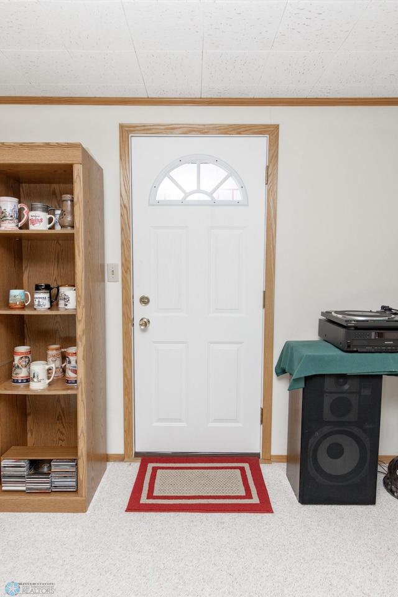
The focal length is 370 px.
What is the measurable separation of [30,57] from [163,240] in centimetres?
118

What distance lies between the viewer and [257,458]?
8.38 feet

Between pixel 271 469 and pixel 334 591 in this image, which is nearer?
pixel 334 591

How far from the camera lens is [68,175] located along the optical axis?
2.19 metres

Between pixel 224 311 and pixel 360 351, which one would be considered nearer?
pixel 360 351

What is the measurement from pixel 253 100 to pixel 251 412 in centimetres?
202

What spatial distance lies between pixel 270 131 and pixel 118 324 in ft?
5.19

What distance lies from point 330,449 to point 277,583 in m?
0.73

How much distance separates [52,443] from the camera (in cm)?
248

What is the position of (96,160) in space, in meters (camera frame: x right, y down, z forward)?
(-0.65, -0.88, 2.38)

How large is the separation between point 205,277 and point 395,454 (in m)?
1.77

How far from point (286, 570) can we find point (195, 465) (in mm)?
910

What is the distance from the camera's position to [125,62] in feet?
6.31

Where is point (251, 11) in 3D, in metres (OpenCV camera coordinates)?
(0.22, -1.17, 1.52)

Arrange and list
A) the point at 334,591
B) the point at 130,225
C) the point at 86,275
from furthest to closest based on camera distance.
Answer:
the point at 130,225 > the point at 86,275 > the point at 334,591

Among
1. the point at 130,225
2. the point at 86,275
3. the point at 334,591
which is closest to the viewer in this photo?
the point at 334,591

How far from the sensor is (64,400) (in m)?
2.44

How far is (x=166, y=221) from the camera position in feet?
7.92

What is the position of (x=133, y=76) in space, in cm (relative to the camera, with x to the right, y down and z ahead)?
(-37, -124, 208)

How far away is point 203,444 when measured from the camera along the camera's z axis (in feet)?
8.38

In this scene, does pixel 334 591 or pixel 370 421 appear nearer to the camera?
pixel 334 591

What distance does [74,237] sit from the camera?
2.20 meters

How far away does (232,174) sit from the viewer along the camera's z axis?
239cm
